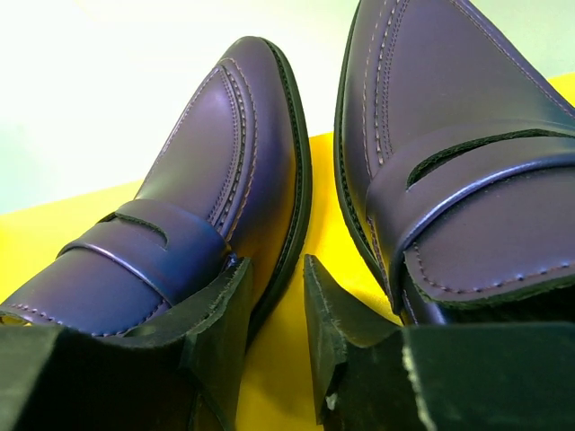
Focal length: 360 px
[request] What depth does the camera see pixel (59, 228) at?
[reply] 27.8 centimeters.
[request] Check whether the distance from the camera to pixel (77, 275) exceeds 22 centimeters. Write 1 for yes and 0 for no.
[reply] 0
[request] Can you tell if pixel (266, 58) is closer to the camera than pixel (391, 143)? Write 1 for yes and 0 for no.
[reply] 0
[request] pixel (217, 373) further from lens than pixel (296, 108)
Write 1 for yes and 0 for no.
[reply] 0
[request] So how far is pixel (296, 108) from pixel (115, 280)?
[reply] 11.9 centimeters.
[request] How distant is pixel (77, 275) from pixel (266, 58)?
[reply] 13.0 centimeters.
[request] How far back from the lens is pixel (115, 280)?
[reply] 10.9 centimeters.
